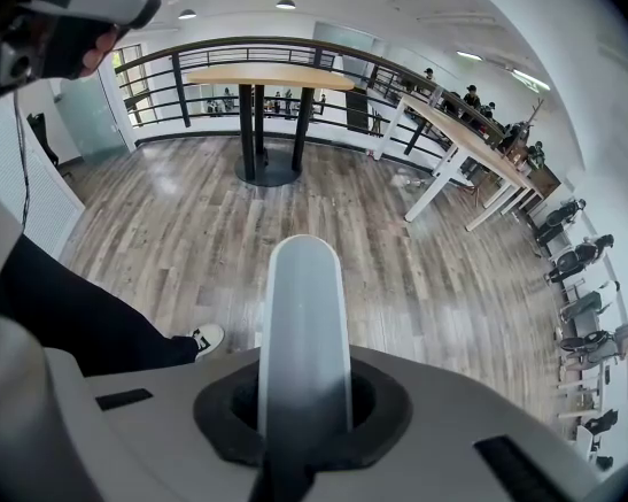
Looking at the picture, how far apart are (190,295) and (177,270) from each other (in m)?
0.17

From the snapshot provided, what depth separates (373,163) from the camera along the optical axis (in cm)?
170.5

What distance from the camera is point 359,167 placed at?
1.60 metres

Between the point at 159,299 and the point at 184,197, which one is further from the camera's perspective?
the point at 184,197

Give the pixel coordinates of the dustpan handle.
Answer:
[301,321]

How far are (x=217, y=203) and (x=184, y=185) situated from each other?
39.2 centimetres

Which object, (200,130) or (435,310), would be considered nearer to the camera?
(435,310)

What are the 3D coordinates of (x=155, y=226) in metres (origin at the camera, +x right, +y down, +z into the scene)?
(-1.038, -0.164, 0.891)

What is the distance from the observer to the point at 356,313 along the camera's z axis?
0.88 m

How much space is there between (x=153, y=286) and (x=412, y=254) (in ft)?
5.45

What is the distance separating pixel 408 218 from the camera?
4.321 ft

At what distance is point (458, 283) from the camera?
1131 mm

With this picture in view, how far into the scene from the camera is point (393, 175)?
1.67 metres

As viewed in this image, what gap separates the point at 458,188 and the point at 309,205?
7.519 feet

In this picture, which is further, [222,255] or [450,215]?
[450,215]

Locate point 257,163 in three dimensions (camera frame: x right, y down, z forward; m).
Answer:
(-0.470, -0.739, 1.335)

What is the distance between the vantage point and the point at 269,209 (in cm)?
111.8

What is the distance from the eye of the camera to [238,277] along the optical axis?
2.812ft

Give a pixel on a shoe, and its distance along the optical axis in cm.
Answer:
(209, 339), 64.4 cm
